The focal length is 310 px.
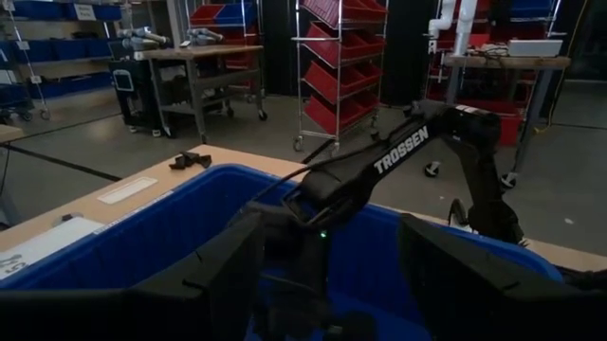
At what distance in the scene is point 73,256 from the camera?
38.6 centimetres

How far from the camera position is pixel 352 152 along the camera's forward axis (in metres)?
0.422

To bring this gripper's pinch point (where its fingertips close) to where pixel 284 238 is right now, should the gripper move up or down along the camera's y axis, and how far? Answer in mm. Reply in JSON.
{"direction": "down", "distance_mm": 58}

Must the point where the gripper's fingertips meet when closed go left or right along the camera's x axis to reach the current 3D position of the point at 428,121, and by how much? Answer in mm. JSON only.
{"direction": "right", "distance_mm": 160}

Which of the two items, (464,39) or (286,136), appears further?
(286,136)

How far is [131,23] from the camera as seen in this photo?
5256 millimetres

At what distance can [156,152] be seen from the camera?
10.605 ft

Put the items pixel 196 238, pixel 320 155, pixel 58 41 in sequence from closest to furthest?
pixel 196 238 < pixel 320 155 < pixel 58 41

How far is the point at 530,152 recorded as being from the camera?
2.987 meters

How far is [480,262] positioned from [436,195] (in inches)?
98.35

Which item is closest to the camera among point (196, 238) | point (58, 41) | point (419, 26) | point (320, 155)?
point (196, 238)

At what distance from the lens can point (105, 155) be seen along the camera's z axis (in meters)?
3.173

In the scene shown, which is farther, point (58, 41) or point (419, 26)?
point (58, 41)

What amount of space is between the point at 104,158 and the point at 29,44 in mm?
2684

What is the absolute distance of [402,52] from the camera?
3.916 metres

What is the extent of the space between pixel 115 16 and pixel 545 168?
633.3cm

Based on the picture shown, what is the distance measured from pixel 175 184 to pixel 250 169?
1.829 feet

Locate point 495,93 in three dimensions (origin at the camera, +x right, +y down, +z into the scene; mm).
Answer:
(1963, -828, 3145)

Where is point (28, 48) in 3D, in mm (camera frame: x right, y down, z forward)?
(-3858, -1738, 4241)

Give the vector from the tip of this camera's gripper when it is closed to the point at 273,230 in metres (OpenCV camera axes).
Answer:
(-0.047, 0.048, 0.248)

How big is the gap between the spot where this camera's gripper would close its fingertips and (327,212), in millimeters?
270

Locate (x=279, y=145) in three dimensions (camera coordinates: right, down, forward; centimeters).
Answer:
(-28.2, -29.8, 329.3)

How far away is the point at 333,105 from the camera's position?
10.235ft

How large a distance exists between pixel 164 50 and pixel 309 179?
362.4 cm

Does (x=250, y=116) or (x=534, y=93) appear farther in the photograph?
(x=250, y=116)

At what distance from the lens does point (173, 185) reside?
3.519 feet

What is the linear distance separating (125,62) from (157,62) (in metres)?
0.365
